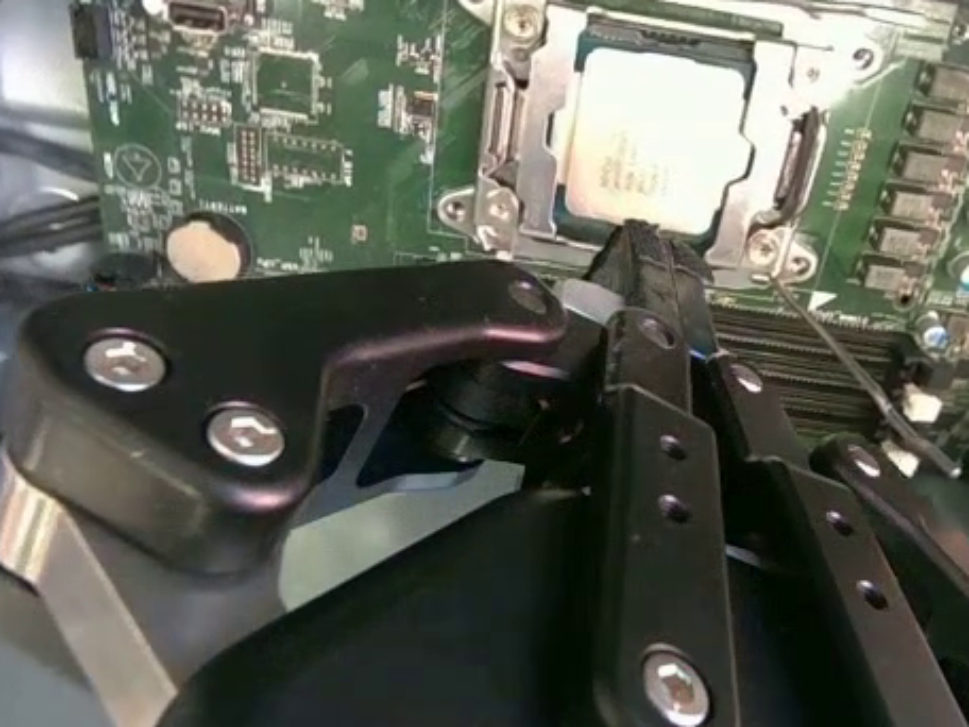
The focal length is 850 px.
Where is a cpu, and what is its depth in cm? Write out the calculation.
Pixel: (640, 134)
Edge pixels: (570, 127), (751, 156)
Size in the image = sqrt((751 - 570)**2 + (156 - 127)**2) = 183 px
Physical size ~ 4.5 cm
Depth = focal length * physical size / size in the image = 850 * 4.5 / 183 = 20.9 cm
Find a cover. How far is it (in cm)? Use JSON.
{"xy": [519, 134], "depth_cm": 20.8}
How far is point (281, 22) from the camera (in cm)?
20.3
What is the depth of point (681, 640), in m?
0.067
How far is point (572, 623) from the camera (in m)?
0.070
